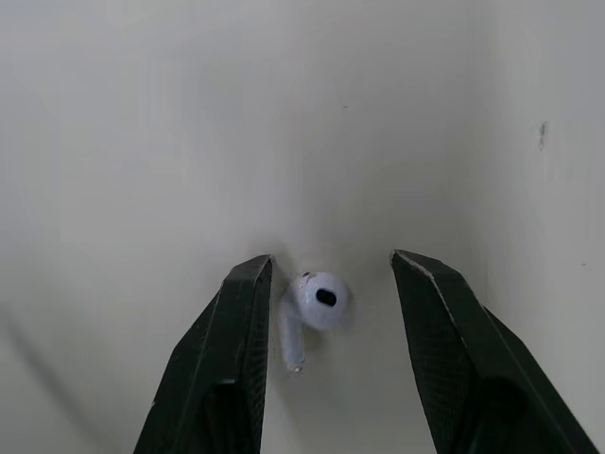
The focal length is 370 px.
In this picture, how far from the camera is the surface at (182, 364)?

Approx. 6.2 cm

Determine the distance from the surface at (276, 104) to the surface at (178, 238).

Approx. 4.4 cm

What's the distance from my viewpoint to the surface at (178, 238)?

Approx. 9.9 cm

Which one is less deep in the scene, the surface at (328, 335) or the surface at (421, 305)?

The surface at (421, 305)

